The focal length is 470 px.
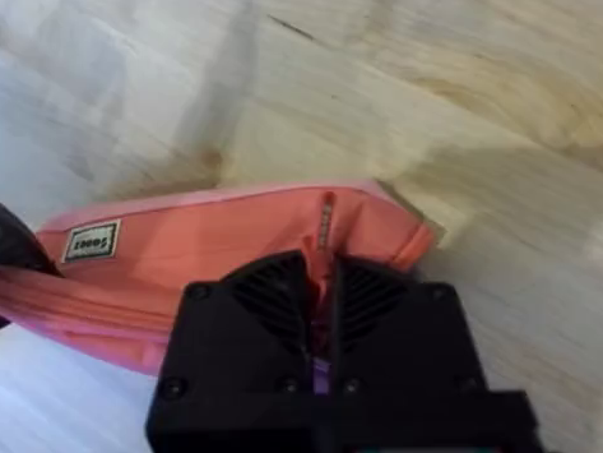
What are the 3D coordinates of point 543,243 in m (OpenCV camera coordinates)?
(0.120, 0.008, 0.228)

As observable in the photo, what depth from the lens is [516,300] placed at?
0.768 feet

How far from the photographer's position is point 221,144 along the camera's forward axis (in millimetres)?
272

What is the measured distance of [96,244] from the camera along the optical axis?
0.792ft

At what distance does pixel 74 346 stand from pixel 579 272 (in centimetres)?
24.2

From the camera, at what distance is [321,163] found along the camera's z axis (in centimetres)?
25.6

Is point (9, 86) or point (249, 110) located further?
point (9, 86)

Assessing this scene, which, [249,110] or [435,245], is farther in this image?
[249,110]

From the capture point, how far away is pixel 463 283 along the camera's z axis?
241 mm

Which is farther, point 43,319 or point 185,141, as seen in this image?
point 185,141

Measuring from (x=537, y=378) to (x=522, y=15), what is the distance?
7.11 inches

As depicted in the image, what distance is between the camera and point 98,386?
31.3cm

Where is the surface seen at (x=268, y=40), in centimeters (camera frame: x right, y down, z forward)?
(-1.8, -10.4, 25.9)

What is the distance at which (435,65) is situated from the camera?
23.5 centimetres

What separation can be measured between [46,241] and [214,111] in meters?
0.115

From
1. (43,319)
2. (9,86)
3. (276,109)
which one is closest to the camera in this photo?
(43,319)

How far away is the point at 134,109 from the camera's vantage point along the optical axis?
11.29 inches

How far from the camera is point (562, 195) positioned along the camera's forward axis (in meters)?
0.224

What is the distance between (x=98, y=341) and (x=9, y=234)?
0.062 m

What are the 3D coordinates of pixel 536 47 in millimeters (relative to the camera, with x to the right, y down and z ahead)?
(114, -87, 221)

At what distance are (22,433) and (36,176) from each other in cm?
18.1

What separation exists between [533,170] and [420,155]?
0.182 feet

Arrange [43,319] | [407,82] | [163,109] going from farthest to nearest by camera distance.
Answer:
1. [163,109]
2. [407,82]
3. [43,319]
